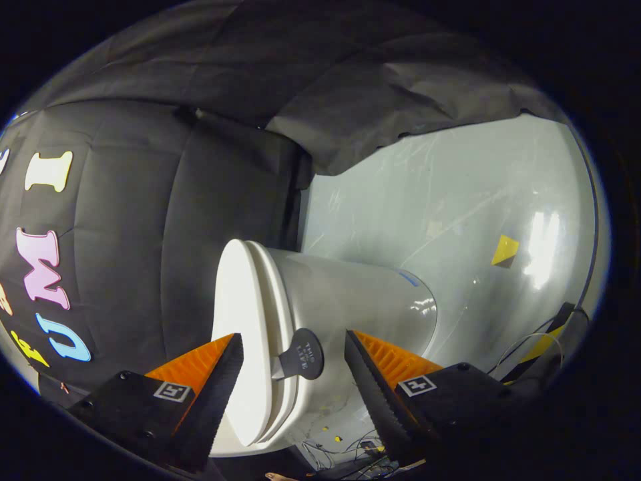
the point at x=240, y=215 observed depth - 0.697 m
the glossy pale floor near x=461, y=220 depth (from camera) - 0.296 m
the point at x=276, y=235 vs the point at x=264, y=95 farther - The point at x=276, y=235
camera-to-point at x=462, y=341 distance - 0.244 m
lens-to-point at x=316, y=152 distance - 0.672 m
the point at x=311, y=117 depth estimate - 0.539 m
